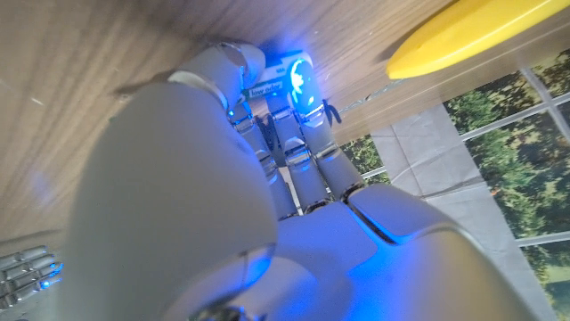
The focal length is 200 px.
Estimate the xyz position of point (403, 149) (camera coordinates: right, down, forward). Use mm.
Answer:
(292, -35, 475)

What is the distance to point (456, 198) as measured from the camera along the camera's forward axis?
42.3 cm

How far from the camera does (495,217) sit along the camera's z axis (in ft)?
1.291

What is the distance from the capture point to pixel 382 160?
498mm

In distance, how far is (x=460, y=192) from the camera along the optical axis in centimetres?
42.0

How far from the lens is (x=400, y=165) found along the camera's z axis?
18.82 inches

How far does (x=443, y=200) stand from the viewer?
434 millimetres

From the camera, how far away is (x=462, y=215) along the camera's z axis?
417 mm

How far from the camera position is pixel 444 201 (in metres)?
0.432

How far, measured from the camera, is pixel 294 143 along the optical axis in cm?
14.2
